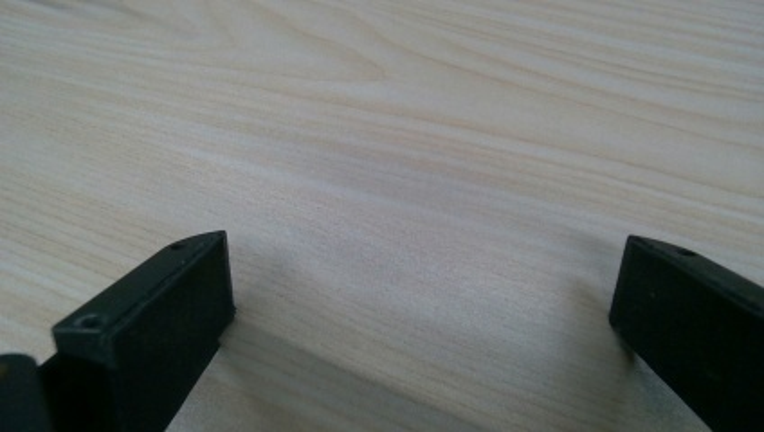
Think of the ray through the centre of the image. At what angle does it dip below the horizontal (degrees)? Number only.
64
